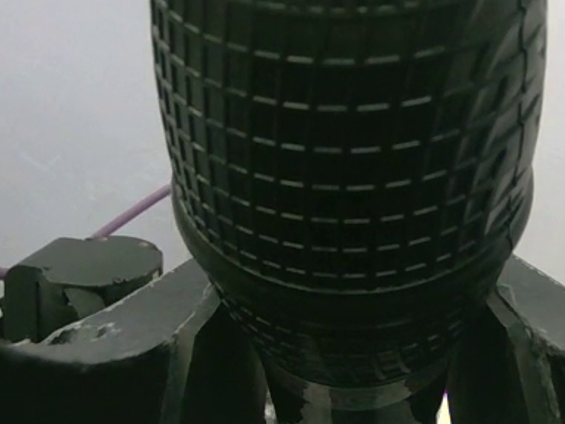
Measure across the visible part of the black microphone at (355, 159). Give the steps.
Actual size ~ 3.6 cm
Edge pixels: (171, 159), (530, 159)
Size in pixels = 530 - 171 = 359 px
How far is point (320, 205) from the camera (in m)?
0.059
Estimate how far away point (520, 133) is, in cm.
6.2
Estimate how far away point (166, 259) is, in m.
0.804
